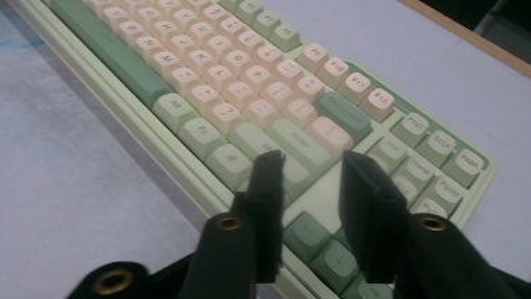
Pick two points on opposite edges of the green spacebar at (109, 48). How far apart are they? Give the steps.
Actual span: about 1.7 cm
Edge pixels: (100, 58), (119, 39)
Span in pixels = sqrt((119 - 100)^2 + (58 - 39)^2) = 27 px
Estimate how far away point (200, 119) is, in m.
0.165
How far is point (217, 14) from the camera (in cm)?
22.0
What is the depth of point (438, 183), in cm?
16.7
